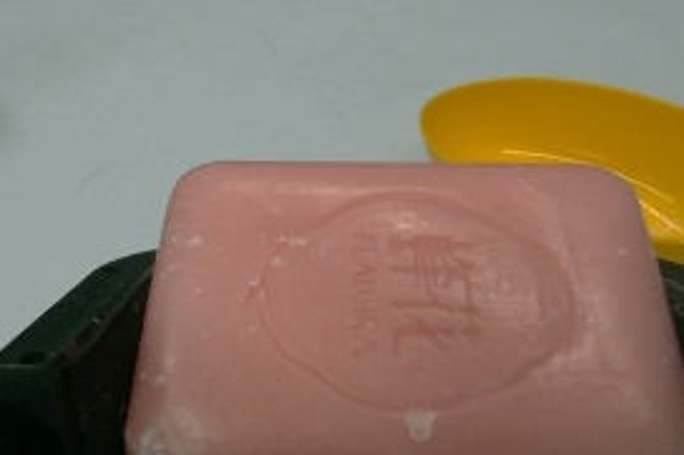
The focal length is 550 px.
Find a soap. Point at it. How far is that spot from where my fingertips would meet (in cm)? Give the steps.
Where the fingertips would meet: pixel (389, 293), depth: about 11.2 cm
Soap: pixel (411, 353), depth: about 7.2 cm
Ahead = object depth - fingertip depth = 7.2 - 11.2 = -4.0 cm
Right of the fingertips: about 0.0 cm
Down from the fingertips: about 0.6 cm
Distance = sqrt(ahead^2 + right^2 + down^2) = sqrt((-4.0)^2 + 0.0^2 + 0.6^2) = 4.0 cm
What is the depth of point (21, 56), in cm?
41.0
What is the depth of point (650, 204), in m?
0.214
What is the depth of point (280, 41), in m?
0.377
